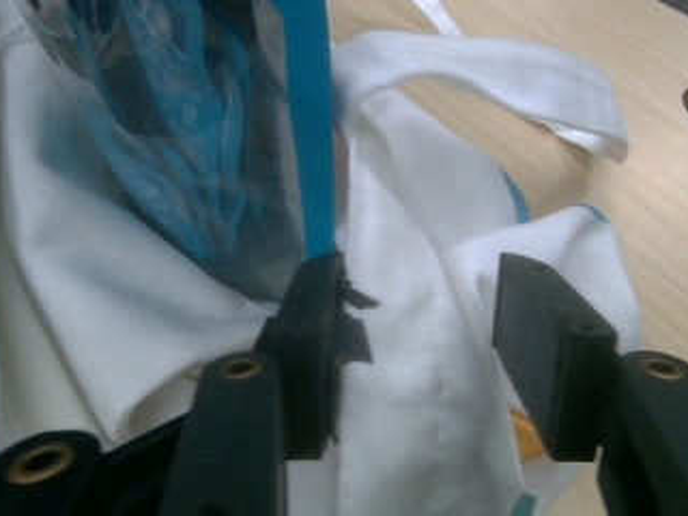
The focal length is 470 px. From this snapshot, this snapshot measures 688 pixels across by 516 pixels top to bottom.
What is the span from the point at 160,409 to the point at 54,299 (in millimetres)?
53

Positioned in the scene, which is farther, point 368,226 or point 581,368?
point 368,226

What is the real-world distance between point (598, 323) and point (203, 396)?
0.060 metres

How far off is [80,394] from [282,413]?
0.486ft

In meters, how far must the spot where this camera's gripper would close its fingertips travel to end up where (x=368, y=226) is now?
0.030

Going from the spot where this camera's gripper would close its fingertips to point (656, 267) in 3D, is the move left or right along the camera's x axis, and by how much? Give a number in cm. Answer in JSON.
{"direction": "right", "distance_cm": 14.8}

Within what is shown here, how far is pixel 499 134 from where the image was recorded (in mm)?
286

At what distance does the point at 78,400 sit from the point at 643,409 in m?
0.187

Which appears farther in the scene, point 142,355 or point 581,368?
point 142,355

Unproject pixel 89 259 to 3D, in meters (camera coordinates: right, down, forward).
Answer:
(-0.093, 0.000, 0.178)

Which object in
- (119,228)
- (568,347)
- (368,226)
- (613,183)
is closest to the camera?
(568,347)

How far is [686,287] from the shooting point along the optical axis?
0.749 feet

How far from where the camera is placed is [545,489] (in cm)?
17.4

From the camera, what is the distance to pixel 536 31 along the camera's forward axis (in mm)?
345

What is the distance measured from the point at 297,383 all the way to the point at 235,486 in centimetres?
2.5

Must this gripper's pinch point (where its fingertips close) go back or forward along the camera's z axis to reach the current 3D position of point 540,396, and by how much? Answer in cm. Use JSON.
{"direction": "back", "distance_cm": 3.3}

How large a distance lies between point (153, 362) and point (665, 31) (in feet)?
1.395

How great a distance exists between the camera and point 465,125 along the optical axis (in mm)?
289

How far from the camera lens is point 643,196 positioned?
260 millimetres

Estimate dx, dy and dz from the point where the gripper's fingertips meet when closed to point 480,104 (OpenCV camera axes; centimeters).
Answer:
(7.3, -10.7, 18.8)

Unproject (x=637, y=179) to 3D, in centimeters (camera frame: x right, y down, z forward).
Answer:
(17.6, -4.7, 26.6)

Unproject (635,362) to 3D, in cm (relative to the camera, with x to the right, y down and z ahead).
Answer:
(4.4, 1.6, 6.6)

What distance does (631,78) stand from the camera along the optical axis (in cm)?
31.7

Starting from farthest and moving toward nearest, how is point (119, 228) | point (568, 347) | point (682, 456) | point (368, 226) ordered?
point (119, 228), point (368, 226), point (568, 347), point (682, 456)

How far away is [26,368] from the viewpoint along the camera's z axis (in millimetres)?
185

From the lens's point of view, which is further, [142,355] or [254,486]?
[142,355]

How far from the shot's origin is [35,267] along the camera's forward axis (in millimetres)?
174
